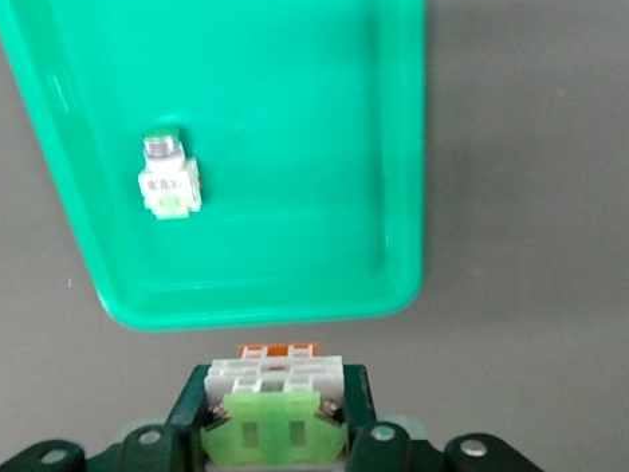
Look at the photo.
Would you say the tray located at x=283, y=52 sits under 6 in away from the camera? No.
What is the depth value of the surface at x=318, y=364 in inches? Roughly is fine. 6 in.
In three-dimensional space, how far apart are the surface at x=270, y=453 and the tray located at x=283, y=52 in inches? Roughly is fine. 11 in.
